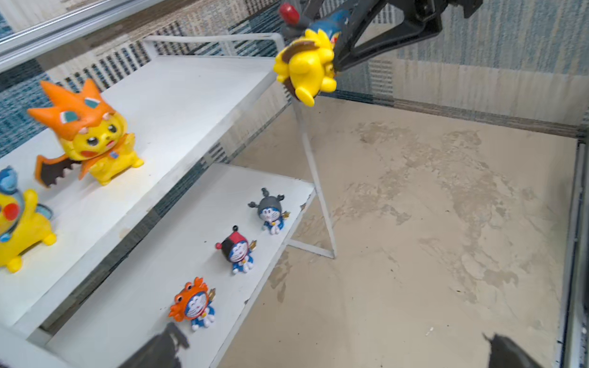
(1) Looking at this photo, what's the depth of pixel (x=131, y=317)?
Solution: roughly 38 centimetres
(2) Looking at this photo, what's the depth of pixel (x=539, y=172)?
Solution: roughly 55 centimetres
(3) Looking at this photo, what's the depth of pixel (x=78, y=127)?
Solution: roughly 21 centimetres
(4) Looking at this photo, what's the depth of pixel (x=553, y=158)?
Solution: roughly 56 centimetres
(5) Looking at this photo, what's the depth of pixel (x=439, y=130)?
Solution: roughly 71 centimetres
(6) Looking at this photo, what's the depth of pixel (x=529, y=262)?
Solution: roughly 45 centimetres
